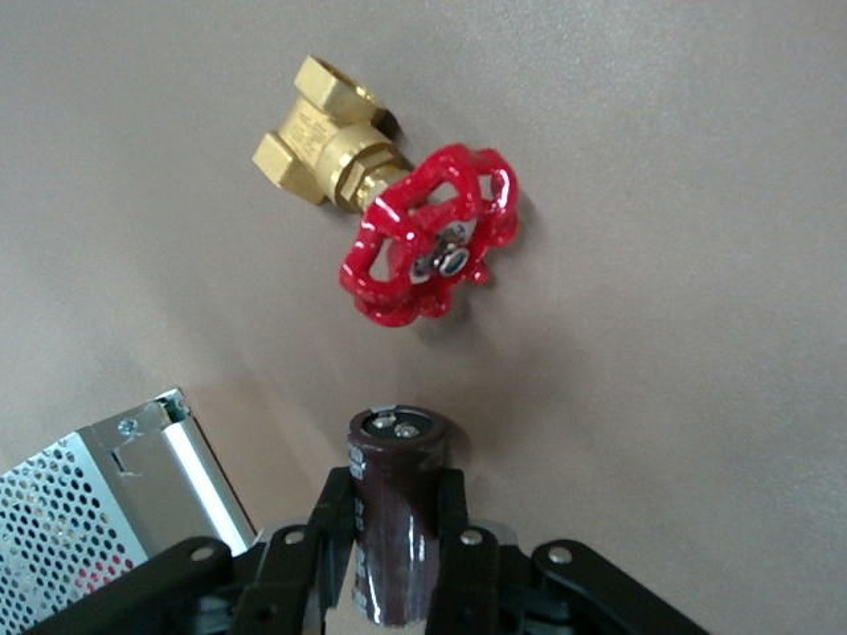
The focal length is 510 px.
### how wide the red handwheel at pixel <440, 245> is in millimeters? Tell me briefly.
To fit around the red handwheel at pixel <440, 245>, the fingers should spread 48 mm.

### how far away is the red-handled brass valve at pixel <327, 152> from the camera in this shot
(in millimeters) Tell me briefly.
From the lens, the red-handled brass valve at pixel <327, 152> is about 136 mm away.

